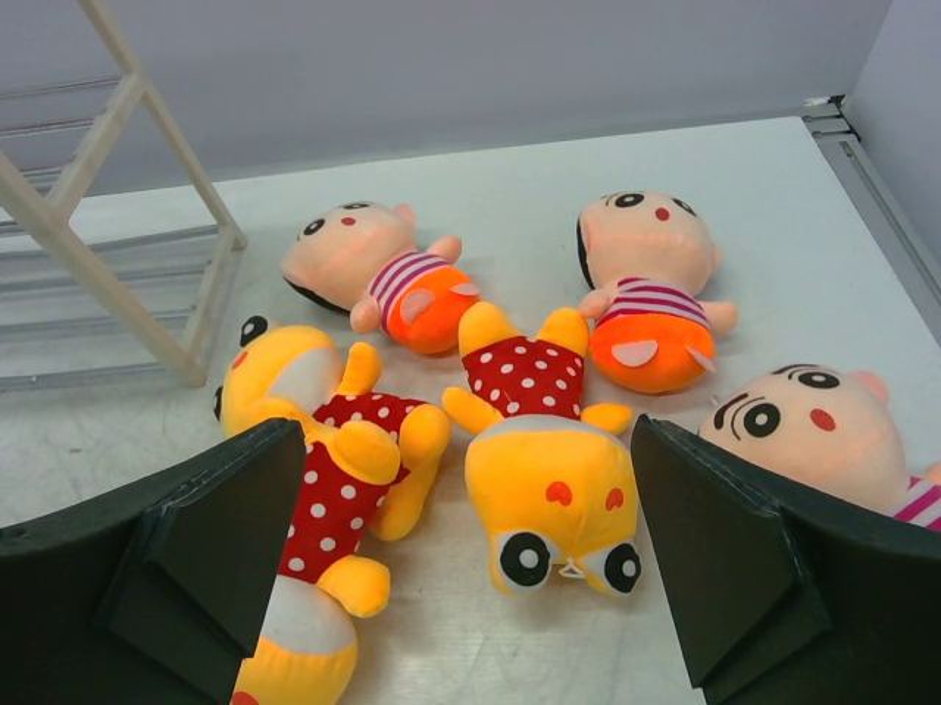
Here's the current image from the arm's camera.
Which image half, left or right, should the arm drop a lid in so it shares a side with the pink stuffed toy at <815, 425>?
right

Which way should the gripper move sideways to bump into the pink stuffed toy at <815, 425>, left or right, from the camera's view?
right

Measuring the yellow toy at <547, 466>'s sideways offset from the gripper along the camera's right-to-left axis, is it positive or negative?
negative

